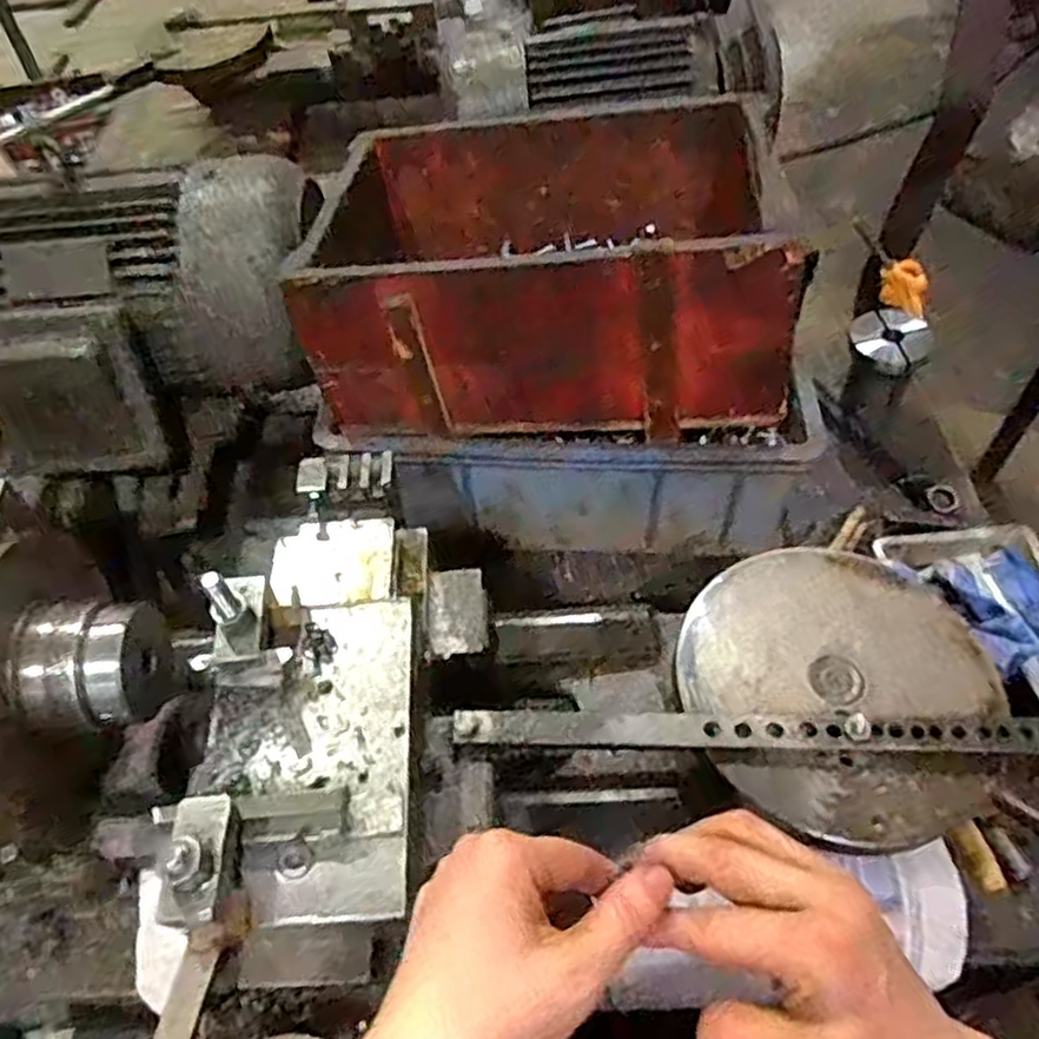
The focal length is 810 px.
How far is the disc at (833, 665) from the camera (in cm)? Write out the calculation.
Edge pixels: (678, 699), (1007, 699)
Real span ≈ 20.4 cm
Span in pixels = 1007 − 678 = 329 px
Depth = focal length × real span ÷ span in pixels = 810 × 20.4 ÷ 329 = 50.2 cm
